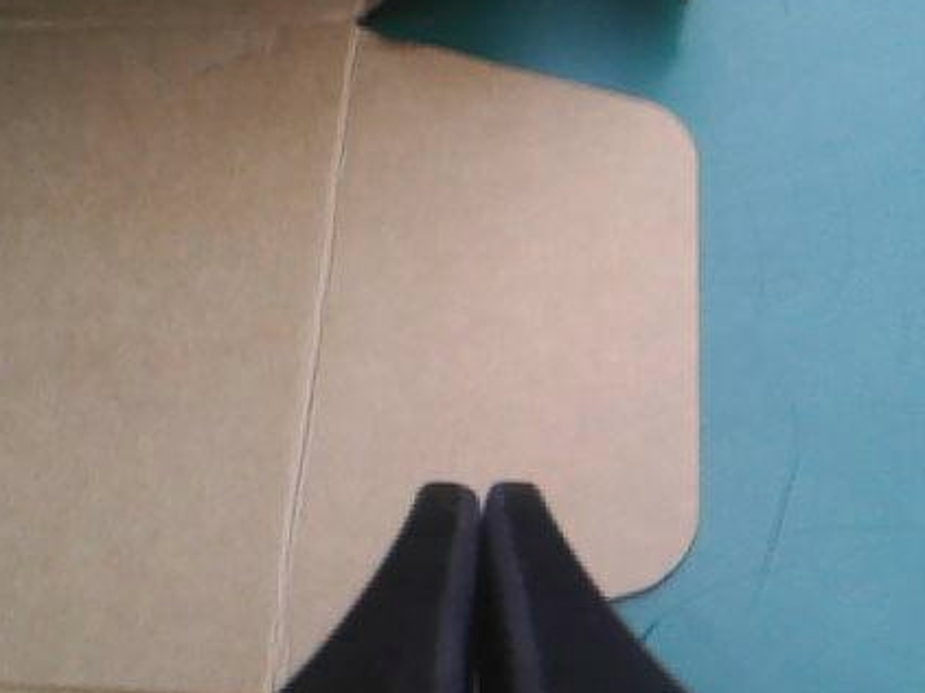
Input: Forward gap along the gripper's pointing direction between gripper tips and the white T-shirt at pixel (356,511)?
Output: Not in the image
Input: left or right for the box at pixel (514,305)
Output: Right
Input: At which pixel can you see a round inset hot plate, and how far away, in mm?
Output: No round inset hot plate visible
